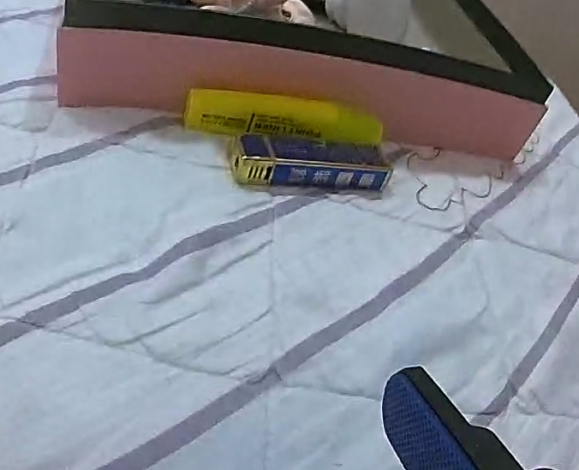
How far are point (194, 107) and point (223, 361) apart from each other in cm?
12.3

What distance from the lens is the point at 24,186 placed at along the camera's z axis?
0.644ft

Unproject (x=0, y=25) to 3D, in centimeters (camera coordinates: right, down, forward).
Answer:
(-16.5, -12.6, 25.9)

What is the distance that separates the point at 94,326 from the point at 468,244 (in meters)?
0.186

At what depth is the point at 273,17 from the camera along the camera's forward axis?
0.897 feet

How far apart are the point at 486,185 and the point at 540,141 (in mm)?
103

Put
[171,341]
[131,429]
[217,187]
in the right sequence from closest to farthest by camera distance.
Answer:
[131,429] < [171,341] < [217,187]

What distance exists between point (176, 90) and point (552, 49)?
6.234 ft

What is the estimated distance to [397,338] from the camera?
210 millimetres

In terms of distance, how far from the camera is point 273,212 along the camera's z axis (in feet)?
0.766

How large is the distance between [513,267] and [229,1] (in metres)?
0.204

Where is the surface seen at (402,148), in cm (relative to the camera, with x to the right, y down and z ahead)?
(6.7, -4.8, 29.7)

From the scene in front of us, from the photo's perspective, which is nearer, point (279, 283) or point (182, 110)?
point (279, 283)

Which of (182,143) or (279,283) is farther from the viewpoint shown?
(182,143)

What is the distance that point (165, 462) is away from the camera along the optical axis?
150 millimetres

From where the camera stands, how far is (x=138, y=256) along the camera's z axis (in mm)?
194

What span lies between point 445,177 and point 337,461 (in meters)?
0.178

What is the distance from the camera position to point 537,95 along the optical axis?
0.959 feet

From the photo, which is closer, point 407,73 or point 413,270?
point 413,270

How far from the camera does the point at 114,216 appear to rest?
0.664 feet

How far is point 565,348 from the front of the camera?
0.236 m

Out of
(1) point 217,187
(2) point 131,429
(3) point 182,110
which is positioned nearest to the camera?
(2) point 131,429

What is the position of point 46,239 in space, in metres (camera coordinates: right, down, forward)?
(-0.091, 0.002, 0.185)
